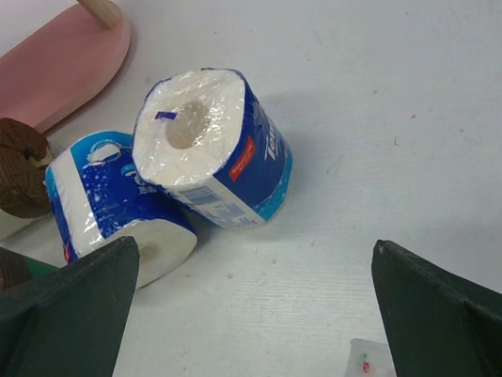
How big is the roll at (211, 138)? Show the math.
True span ≈ 14.4 cm
Edges: (145, 98), (288, 185)
Span in pixels = √((288 − 145)² + (185 − 98)²) = 167 px
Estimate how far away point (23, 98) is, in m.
0.55
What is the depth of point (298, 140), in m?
0.40
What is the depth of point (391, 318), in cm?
12.7
